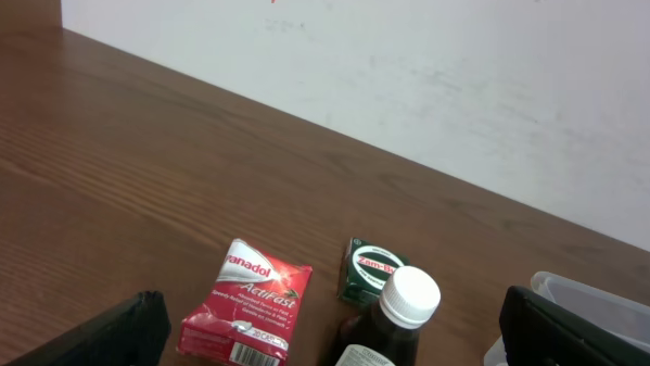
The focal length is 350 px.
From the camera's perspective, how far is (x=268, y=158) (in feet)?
1.588

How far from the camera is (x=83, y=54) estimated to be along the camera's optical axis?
572mm

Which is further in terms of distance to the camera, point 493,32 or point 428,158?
point 428,158

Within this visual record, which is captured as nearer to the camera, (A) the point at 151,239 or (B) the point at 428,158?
(A) the point at 151,239

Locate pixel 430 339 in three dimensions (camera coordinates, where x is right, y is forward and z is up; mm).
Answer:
(94, 314, -140)

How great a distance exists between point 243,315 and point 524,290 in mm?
189

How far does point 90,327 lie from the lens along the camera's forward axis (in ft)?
0.233

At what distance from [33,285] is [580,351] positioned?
0.308m

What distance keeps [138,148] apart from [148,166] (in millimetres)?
40

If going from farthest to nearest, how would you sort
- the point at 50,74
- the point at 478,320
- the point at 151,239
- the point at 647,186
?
the point at 647,186 > the point at 50,74 > the point at 478,320 > the point at 151,239

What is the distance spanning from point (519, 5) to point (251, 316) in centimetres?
54.0

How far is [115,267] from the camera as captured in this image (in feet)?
0.895

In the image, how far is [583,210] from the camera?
2.049ft

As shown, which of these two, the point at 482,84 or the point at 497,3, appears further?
the point at 482,84

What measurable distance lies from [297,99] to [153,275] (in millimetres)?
414

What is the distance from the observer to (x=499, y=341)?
0.309 metres

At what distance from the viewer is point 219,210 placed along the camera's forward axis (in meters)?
0.365

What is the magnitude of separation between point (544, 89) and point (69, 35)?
80.9cm

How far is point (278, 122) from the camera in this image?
58.8 cm

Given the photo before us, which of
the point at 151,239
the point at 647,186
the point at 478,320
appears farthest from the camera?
the point at 647,186

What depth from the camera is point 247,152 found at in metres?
0.478

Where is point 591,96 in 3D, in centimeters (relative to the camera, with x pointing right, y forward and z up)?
(41.1, 53.5, 13.4)

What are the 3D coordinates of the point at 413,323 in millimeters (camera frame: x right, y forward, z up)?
(49, 192, -77)
